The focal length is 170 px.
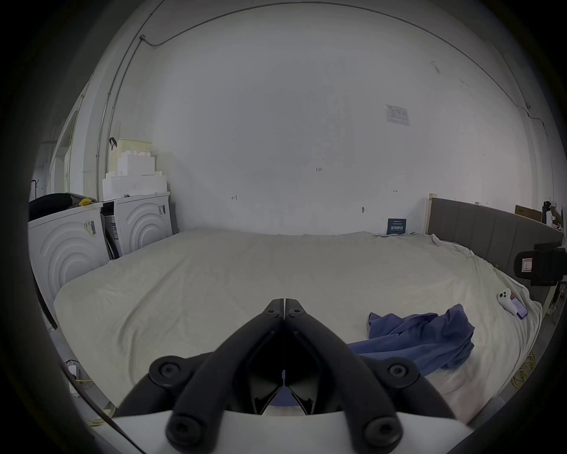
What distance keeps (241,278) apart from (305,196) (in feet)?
2.584

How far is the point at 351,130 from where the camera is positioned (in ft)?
3.354

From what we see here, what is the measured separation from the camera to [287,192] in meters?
1.182

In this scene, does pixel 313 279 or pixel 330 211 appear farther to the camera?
pixel 330 211

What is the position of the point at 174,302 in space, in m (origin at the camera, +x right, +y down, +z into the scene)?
(-0.331, 0.225, 0.401)

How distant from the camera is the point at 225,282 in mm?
538

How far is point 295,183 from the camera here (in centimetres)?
116.3

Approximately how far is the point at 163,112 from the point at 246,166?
1.155 m

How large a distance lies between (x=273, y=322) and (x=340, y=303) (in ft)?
1.390

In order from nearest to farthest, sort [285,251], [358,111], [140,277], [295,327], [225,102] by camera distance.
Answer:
[295,327], [140,277], [285,251], [358,111], [225,102]

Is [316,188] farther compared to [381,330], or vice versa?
[316,188]

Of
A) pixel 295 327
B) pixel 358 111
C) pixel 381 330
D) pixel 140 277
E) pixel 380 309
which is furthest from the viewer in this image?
pixel 358 111

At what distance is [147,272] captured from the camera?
1.749ft

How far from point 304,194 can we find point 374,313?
0.938 meters

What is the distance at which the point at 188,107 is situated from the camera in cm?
109.5

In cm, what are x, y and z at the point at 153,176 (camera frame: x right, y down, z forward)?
(-104.5, -41.2, 103.1)

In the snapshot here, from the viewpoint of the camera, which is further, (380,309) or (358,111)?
(358,111)

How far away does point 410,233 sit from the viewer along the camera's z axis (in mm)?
1121

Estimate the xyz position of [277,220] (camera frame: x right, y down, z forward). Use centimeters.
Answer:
(-5.0, -5.6, 123.4)

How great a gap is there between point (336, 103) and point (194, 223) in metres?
1.505

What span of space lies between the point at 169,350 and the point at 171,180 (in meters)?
1.470

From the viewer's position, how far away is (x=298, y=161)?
3.690ft

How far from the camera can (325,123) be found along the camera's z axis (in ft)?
3.395
